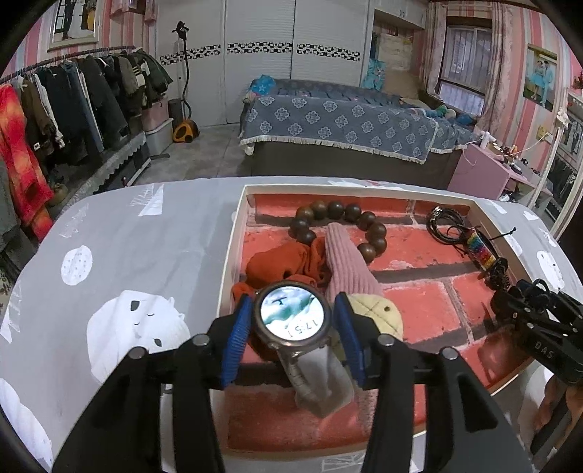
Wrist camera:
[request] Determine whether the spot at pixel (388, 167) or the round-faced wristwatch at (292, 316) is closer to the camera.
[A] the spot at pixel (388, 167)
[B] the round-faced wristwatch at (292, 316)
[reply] [B] the round-faced wristwatch at (292, 316)
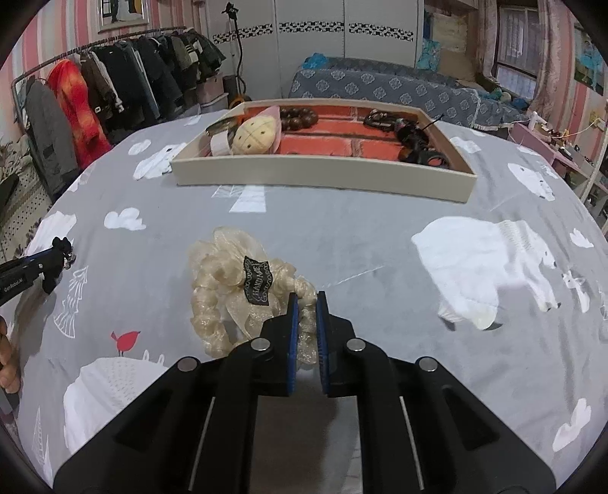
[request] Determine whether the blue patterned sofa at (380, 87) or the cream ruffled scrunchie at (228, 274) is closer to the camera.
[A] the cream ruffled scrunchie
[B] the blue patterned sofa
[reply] [A] the cream ruffled scrunchie
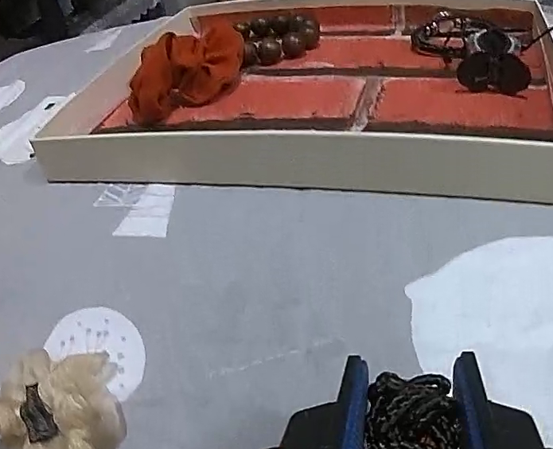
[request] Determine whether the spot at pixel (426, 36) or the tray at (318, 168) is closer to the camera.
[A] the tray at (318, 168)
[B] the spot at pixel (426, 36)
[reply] [A] the tray at (318, 168)
